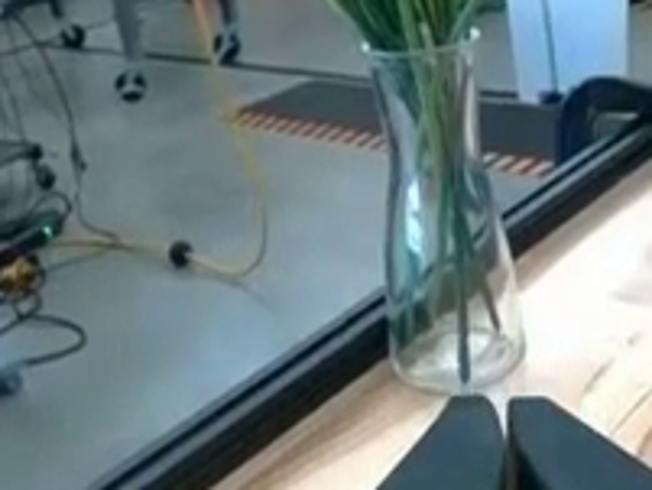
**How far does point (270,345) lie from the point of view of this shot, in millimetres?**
2249

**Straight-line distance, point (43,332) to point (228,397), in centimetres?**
213

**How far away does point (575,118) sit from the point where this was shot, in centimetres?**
68

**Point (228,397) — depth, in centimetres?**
43

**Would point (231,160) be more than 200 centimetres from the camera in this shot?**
Yes

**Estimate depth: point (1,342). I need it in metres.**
2.46

